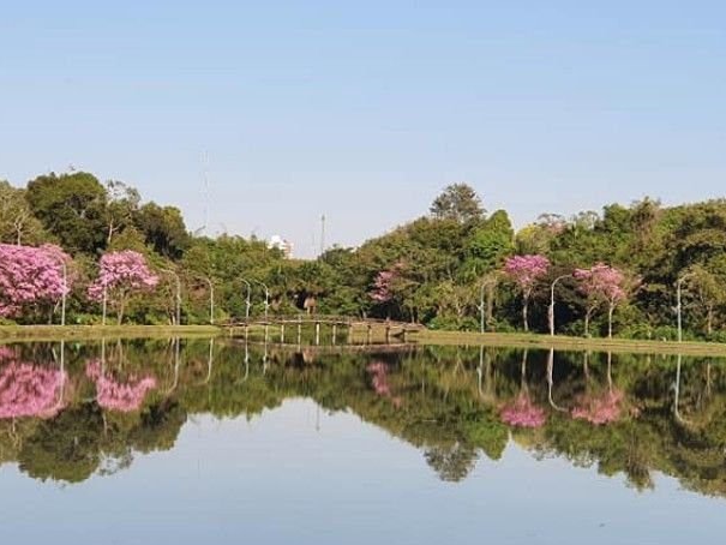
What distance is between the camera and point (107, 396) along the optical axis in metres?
34.0

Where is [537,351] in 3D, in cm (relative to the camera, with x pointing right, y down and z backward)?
(1035, 468, -7793)

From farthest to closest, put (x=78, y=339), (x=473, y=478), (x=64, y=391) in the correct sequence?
(x=78, y=339) > (x=64, y=391) > (x=473, y=478)

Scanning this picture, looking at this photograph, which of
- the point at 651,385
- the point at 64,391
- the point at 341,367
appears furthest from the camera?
the point at 341,367

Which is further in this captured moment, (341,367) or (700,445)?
(341,367)

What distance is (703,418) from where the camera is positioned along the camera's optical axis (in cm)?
3233

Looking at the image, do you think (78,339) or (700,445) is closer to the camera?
(700,445)

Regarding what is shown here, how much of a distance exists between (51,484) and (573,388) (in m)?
27.2

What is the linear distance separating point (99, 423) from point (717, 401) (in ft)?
63.0

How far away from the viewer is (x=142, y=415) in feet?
96.3

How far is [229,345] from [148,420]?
50.7 meters

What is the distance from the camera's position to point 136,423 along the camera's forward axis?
27679 mm

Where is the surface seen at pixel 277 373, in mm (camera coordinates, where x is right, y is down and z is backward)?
(-3229, 3841, -49434)

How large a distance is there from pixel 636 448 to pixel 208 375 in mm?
23615

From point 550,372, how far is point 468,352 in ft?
67.4

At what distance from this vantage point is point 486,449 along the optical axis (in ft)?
82.4

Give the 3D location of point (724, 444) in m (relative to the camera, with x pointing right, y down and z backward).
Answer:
(7.30, 3.48, -26.45)

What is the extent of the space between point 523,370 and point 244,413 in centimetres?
2470

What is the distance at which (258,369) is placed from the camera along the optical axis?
2074 inches

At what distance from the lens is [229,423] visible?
29.0 metres

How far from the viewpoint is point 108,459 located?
70.5 feet

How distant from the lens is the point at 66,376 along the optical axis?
41.3 m
